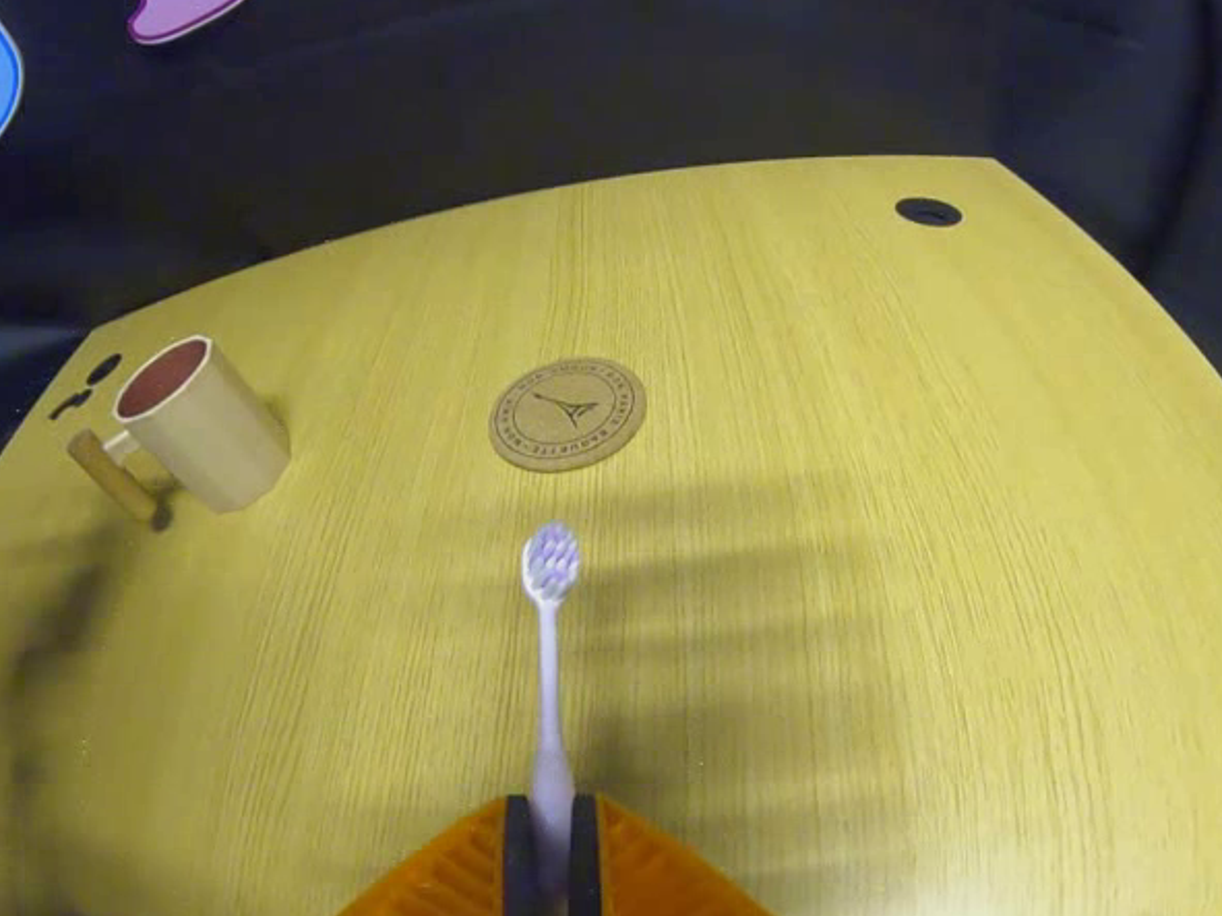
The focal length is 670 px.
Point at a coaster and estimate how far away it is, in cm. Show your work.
Location: (567, 414)
Endpoints: (490, 440), (643, 389)
Size in pixels = sqrt((643 - 490)^2 + (440 - 389)^2) = 161 px
True size: about 9.5 cm
Distance = focal length * true size / size in pixels = 670 * 9.5 / 161 = 39.5 cm
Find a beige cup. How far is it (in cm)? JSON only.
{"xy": [201, 418], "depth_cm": 34.6}
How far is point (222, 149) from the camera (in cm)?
47.4
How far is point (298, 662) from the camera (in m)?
0.32
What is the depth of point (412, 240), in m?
0.58
